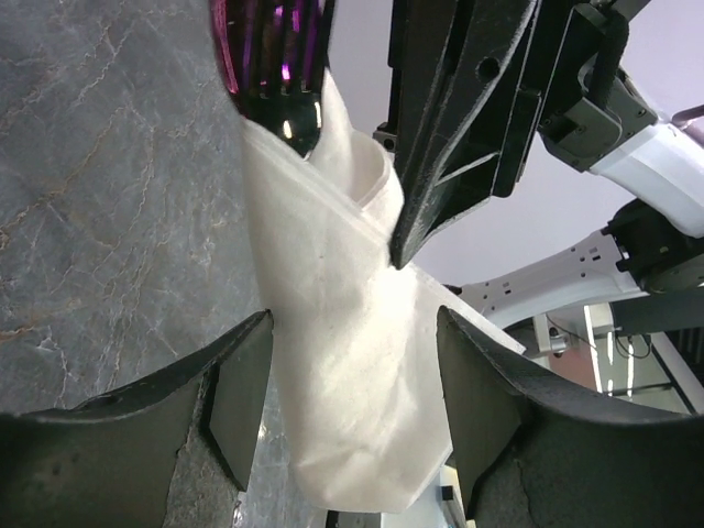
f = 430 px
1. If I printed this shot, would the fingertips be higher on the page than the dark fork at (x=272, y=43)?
no
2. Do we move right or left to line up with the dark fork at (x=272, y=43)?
left
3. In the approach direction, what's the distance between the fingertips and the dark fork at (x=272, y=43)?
2.6cm
